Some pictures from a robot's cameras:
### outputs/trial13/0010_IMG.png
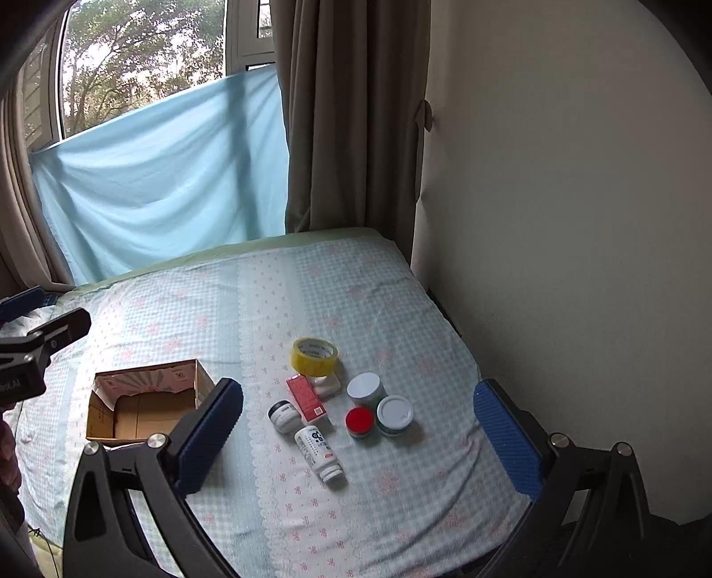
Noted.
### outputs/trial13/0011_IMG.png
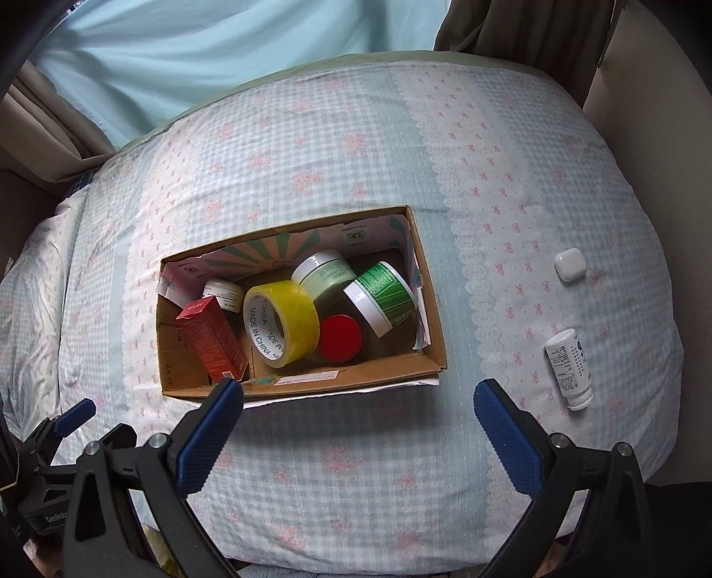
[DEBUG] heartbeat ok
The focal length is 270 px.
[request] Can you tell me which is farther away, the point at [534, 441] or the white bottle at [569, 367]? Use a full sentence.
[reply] Of the point at [534, 441] and the white bottle at [569, 367], the one with the larger depth is the white bottle at [569, 367].
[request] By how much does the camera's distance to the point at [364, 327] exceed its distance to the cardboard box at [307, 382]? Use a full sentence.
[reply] Compared with the cardboard box at [307, 382], the point at [364, 327] is farther from the lens by 7.2 centimetres.
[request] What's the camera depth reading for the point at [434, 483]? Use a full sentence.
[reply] The range from the camera to the point at [434, 483] is 28.3 centimetres.
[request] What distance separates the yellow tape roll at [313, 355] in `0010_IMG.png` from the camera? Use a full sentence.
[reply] From where the picture was taken, the yellow tape roll at [313, 355] in `0010_IMG.png` is about 56.5 centimetres away.
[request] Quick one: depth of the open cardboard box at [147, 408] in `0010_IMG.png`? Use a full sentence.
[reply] The distance between the lens and the open cardboard box at [147, 408] in `0010_IMG.png` is 46.6 centimetres.
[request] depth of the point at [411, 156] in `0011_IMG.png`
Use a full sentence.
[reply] From where the picture was taken, the point at [411, 156] in `0011_IMG.png` is about 37.7 centimetres away.
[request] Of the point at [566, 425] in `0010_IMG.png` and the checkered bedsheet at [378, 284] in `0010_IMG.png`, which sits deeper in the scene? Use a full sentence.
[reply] Between the point at [566, 425] in `0010_IMG.png` and the checkered bedsheet at [378, 284] in `0010_IMG.png`, the one lying at greater depth is the checkered bedsheet at [378, 284] in `0010_IMG.png`.
